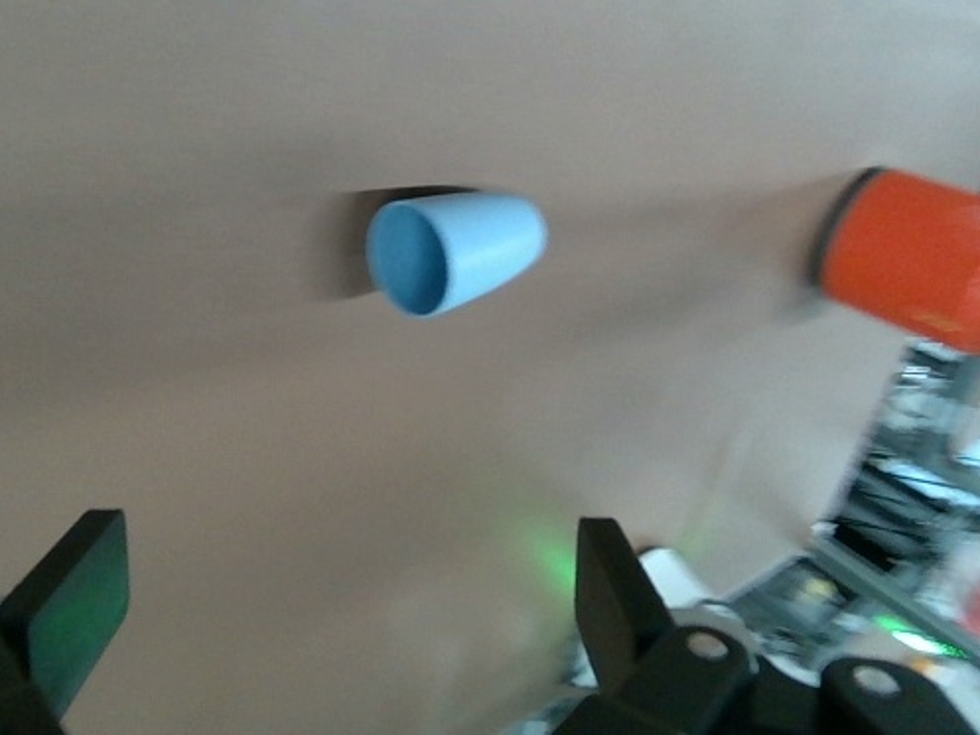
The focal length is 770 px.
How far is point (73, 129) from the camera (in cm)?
37.6
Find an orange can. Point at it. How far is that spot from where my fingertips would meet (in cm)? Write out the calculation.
Where the fingertips would meet: pixel (352, 559), depth ≈ 16.4 cm
Orange can: pixel (921, 253), depth ≈ 84.9 cm
Ahead = object depth - fingertip depth = 84.9 - 16.4 = 68.5 cm
Right of the fingertips ≈ 59.5 cm
Down from the fingertips ≈ -8.2 cm
Straight-line distance = √(ahead² + right² + down²) = √(68.5² + 59.5² + (-8.2)²) = 91.1 cm
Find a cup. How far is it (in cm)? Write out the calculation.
Location: (430, 272)
Opposite edges: (370, 264), (544, 242)
Size in pixels = √((544 - 370)² + (264 - 242)²) = 175 px
Physical size ≈ 12.2 cm
Depth = focal length · physical size / size in pixels = 770 · 12.2 / 175 = 53.7 cm
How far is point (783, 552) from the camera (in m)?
1.41
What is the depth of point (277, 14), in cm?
41.5
